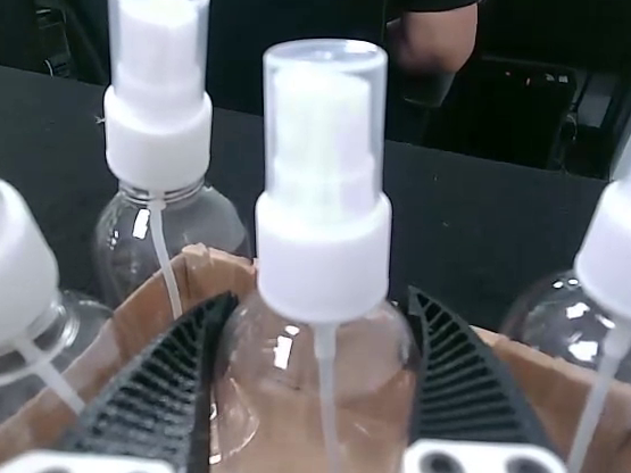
Q: Quick one: depth of point x=79, y=252? In mm, please.
A: 233
Q: Quick one: depth of point x=229, y=122? In mm, please.
A: 315
Q: Quick one: depth of point x=54, y=116? In mm, please.
A: 315
Q: Quick one: depth of point x=522, y=225? In mm, please.
A: 255
Q: Quick one: depth of point x=499, y=184? In mm, please.
A: 278
Q: Quick one: depth of point x=426, y=162? In mm, please.
A: 292
Q: Camera-to-point x=243, y=140 range? In mm, please.
A: 301
